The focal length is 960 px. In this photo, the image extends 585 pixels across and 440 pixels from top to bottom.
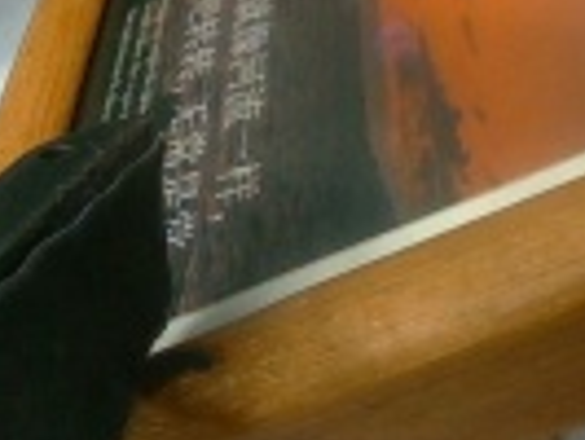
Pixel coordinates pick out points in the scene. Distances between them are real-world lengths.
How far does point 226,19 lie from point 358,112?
0.145 ft

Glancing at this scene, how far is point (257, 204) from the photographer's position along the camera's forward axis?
10.7 centimetres

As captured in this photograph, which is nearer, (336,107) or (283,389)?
(283,389)

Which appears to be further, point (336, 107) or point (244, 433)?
point (336, 107)

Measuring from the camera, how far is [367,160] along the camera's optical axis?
0.102 metres

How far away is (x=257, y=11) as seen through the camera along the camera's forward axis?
14.1 centimetres

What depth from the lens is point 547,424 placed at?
8.4 centimetres

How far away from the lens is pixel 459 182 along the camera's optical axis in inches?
3.67

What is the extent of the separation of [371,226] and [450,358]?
20 mm

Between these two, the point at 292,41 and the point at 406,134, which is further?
the point at 292,41

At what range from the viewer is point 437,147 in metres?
0.098

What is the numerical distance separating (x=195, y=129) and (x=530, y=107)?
0.158 ft

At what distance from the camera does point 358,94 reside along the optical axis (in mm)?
111

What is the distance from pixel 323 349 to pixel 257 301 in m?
0.013

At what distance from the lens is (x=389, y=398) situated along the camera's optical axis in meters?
0.083

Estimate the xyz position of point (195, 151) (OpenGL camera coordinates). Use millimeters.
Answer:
(-11, 9, -122)

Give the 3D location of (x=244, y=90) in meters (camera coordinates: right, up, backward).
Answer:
(-0.006, 0.017, -0.127)

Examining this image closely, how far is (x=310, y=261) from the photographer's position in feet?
0.319

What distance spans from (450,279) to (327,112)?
0.035 meters

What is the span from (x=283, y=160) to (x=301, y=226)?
1.2cm

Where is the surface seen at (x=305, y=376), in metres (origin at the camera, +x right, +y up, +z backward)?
(0.002, -0.013, -0.086)
